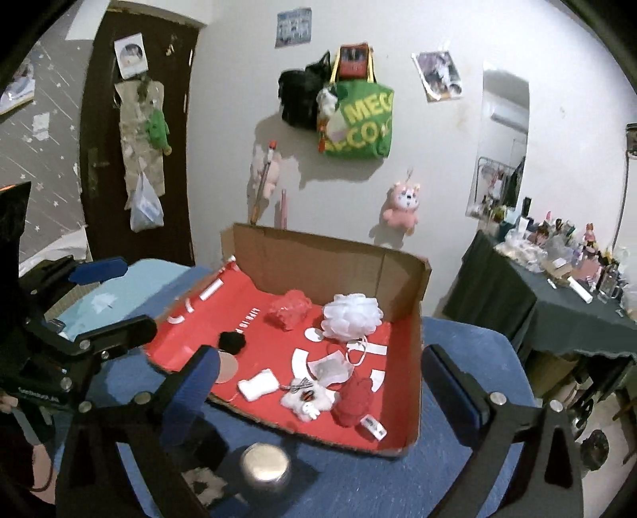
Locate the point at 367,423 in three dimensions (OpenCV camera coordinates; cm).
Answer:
(5.4, 16.3, 23.3)

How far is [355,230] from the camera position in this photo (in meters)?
1.277

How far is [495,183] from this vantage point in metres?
0.929

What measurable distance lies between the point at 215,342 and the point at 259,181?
104.5cm

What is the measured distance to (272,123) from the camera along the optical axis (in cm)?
111.3

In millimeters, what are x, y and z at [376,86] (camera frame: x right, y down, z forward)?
(247, -816, 792)

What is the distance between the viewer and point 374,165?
1.093 m

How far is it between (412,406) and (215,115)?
5.364 feet

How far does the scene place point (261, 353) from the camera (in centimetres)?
34.2

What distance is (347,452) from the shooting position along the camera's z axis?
0.222m

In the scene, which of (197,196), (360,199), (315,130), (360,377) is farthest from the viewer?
(197,196)

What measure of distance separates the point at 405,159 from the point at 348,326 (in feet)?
3.306

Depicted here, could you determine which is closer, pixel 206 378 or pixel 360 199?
pixel 206 378

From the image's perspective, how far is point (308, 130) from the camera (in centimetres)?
109.0

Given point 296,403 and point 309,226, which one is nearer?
point 296,403

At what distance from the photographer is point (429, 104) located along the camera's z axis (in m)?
0.862

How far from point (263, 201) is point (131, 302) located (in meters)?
0.998
